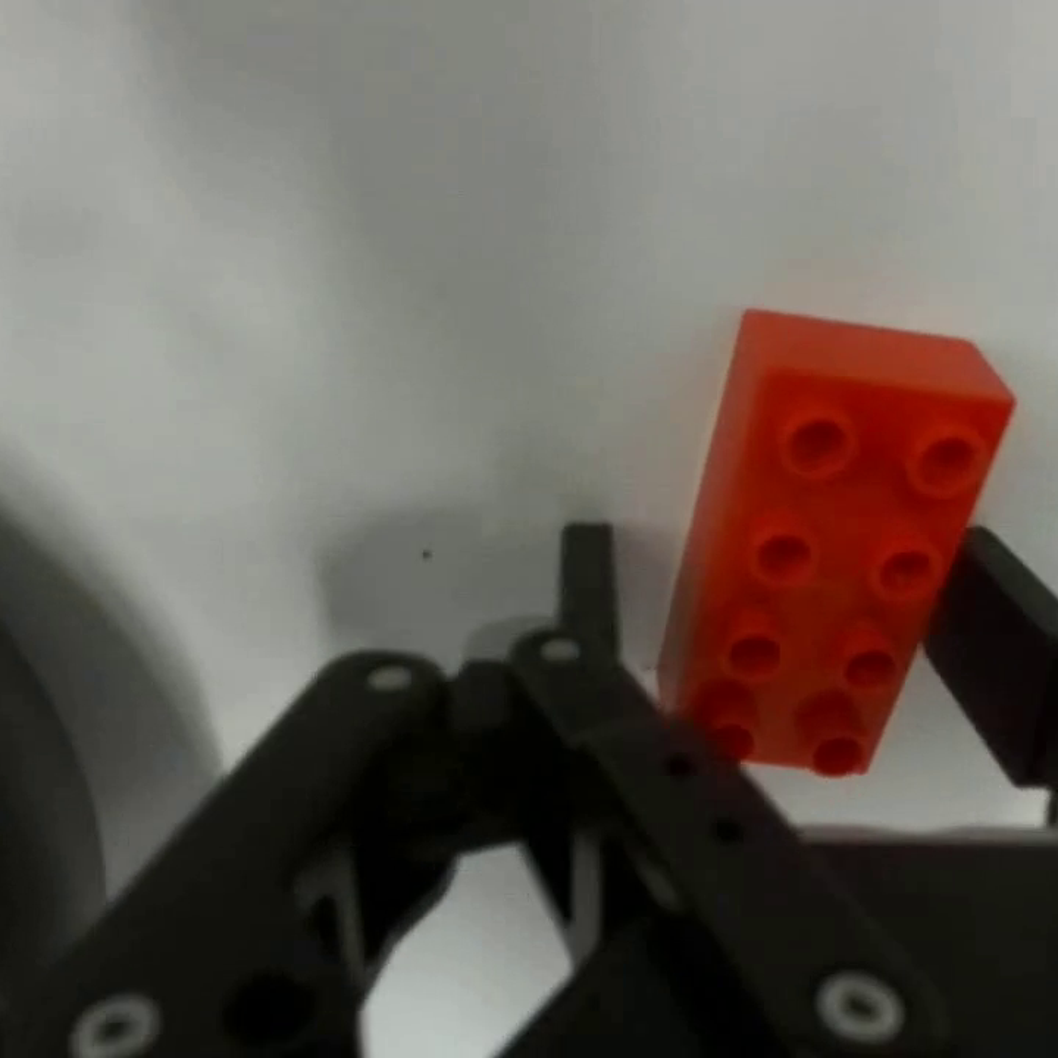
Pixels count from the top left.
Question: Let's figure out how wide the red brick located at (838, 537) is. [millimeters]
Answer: 34mm

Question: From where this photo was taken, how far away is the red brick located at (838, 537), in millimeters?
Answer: 137mm

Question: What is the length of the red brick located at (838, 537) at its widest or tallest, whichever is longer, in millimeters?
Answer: 65mm

